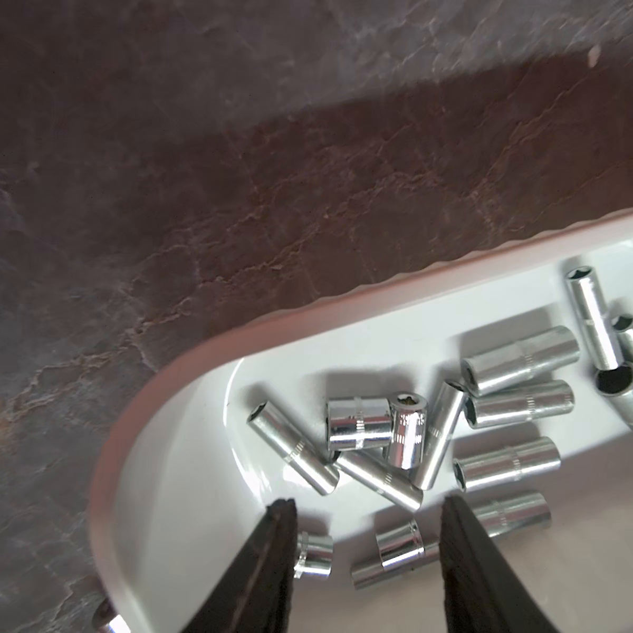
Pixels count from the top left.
To be level with the slim socket @ x=267, y=418, the gripper must still advance 4.7 cm.
The lateral move that lines the hand up with the slim socket @ x=267, y=418 is 4.0 cm left.
